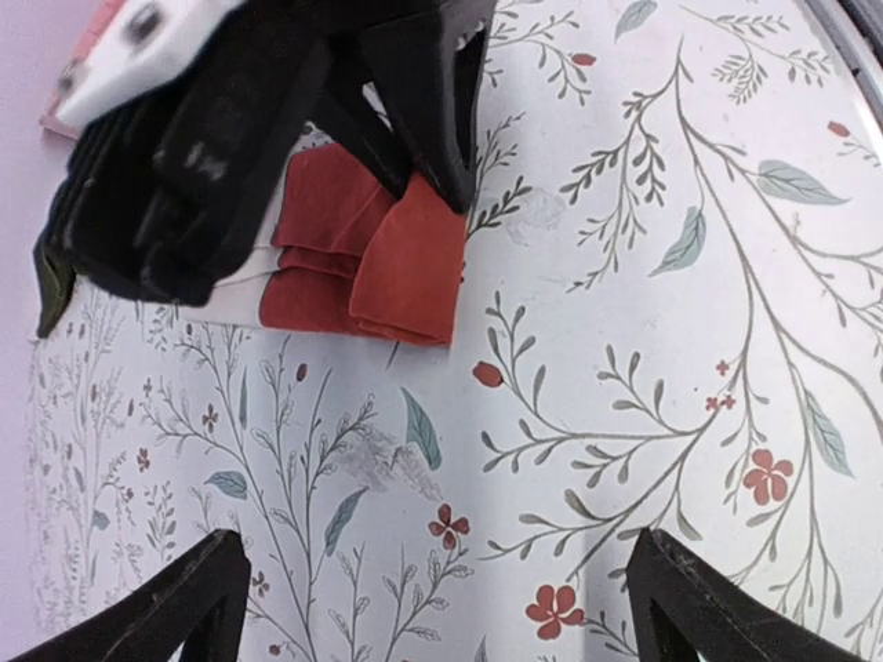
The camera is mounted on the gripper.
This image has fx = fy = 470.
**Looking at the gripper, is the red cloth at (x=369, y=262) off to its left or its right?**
Left

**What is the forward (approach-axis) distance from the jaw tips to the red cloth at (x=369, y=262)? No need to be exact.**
~8 centimeters

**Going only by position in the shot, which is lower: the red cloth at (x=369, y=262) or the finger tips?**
The finger tips

